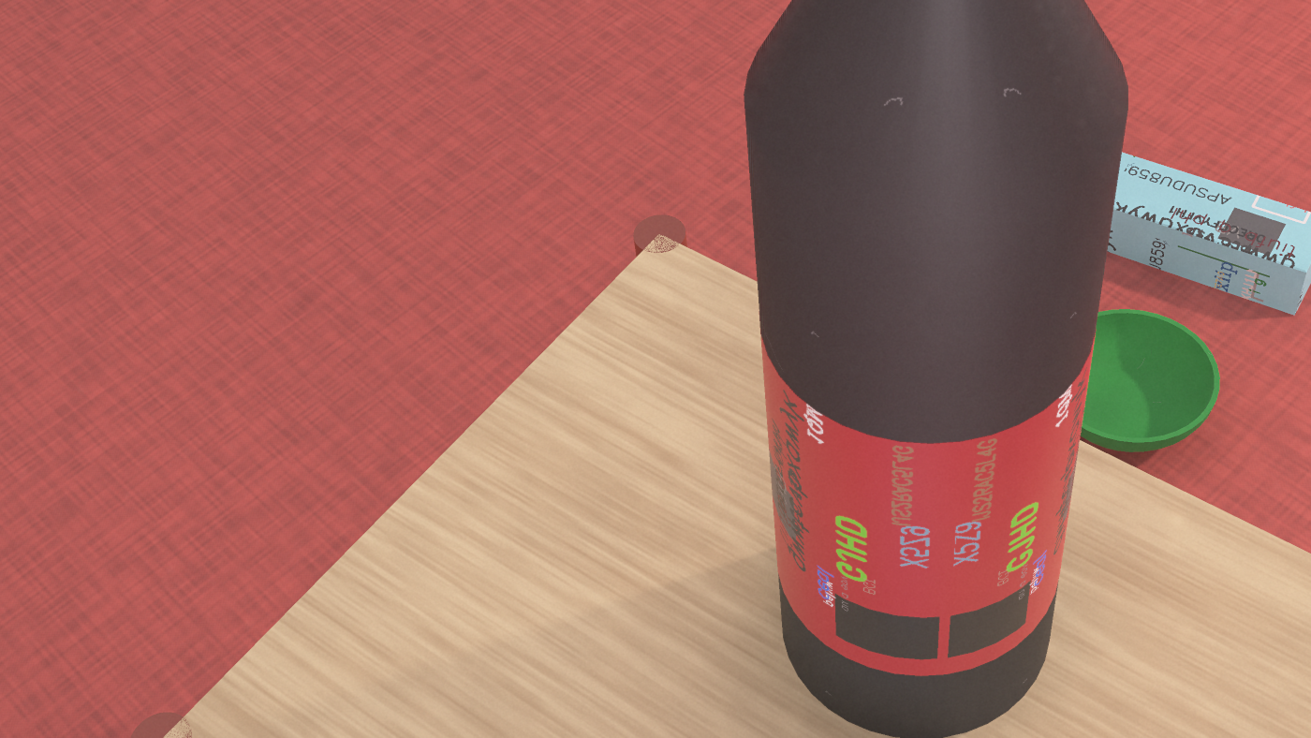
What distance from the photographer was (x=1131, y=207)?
1064 millimetres

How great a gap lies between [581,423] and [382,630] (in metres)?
0.107

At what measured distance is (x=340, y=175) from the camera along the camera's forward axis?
3.937 feet

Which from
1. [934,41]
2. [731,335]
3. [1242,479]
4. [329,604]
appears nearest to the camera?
[934,41]

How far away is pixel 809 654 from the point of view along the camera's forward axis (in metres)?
0.561

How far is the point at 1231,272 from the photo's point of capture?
105.1 cm

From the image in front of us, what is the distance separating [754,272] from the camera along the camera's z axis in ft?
3.643

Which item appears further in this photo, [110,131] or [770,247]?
[110,131]

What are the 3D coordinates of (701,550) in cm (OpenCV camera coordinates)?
(1.6, 6.2, 62.0)

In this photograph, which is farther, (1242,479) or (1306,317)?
(1306,317)

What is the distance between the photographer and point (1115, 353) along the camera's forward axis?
3.387 feet

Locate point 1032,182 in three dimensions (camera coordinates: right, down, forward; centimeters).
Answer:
(8.1, -4.0, 38.7)

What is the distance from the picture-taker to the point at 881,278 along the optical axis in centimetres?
40.5

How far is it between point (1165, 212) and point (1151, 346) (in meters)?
0.087

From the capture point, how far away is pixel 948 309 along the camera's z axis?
409 mm

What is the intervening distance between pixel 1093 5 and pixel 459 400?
527mm

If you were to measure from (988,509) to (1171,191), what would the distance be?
65.0 centimetres
